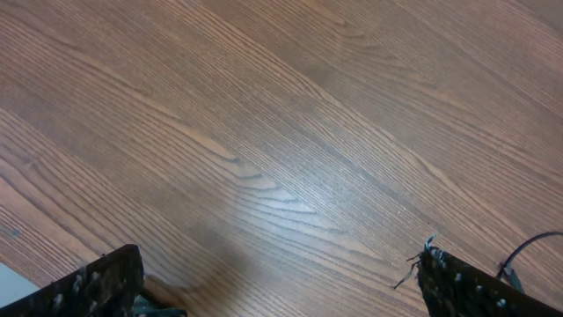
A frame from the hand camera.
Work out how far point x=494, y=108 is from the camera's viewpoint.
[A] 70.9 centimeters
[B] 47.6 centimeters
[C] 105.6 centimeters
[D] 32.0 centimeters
[B] 47.6 centimeters
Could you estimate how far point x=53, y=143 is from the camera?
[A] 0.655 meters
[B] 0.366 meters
[B] 0.366 meters
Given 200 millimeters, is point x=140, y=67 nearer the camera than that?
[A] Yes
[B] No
[B] No
